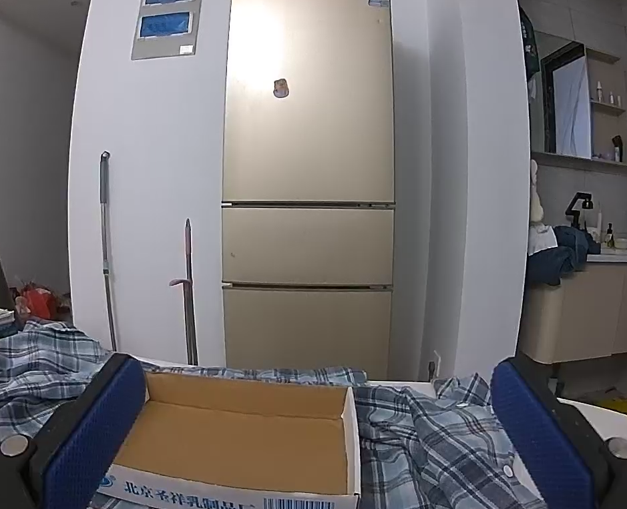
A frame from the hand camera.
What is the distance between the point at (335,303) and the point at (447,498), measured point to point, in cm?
The straight-line distance between the point at (335,303) and the point at (447,498) is 99.2 centimetres.
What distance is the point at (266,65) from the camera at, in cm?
The camera sees the point at (266,65) at a depth of 115.9 centimetres.
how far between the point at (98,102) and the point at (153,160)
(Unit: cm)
Going straight from the point at (98,102) to the point at (153,160) covers 44.2 centimetres.
